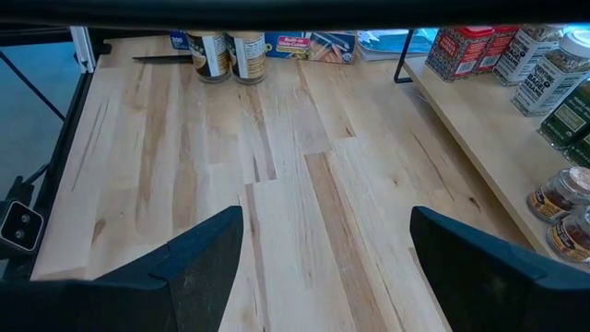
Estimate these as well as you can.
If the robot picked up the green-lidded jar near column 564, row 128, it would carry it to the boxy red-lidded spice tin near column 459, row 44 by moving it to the left in the frame.
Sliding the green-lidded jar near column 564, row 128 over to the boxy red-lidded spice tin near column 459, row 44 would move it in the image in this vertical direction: up.
